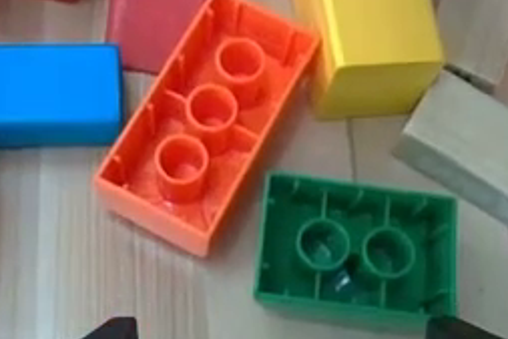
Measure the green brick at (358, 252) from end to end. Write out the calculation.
Actual size ≈ 4.7 cm
Opposite edges: (260, 238), (455, 267)
Size in pixels = √((455 − 260)² + (267 − 238)²) = 197 px
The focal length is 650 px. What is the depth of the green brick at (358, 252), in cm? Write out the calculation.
Depth = focal length × actual size ÷ size in pixels = 650 × 4.7 ÷ 197 = 15.5 cm
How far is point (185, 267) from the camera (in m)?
0.174
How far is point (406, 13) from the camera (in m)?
0.168
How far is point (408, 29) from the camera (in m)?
0.167
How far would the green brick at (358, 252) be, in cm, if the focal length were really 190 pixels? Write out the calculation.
Depth = focal length × actual size ÷ size in pixels = 190 × 4.7 ÷ 197 = 4.5 cm
